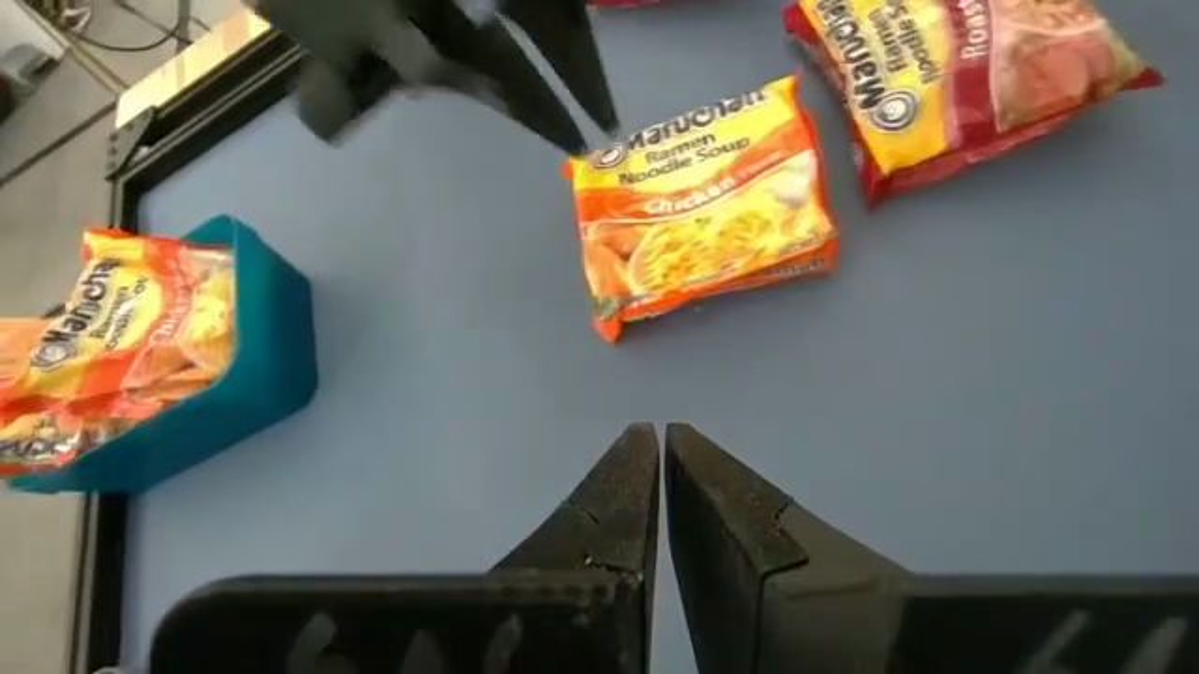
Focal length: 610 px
Query: Tell me whether the packet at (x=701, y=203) needs to go down or up in the image to reach the teal bin at (x=265, y=390).
Result: down
Query: Is the packet small enough across to fit between gripper fingers set to 5 centimeters? Answer yes or no.
Result: no
Query: Horizontally in the photo, is the path from the packet to the teal bin at (x=265, y=390) to the right or to the left?
Result: left
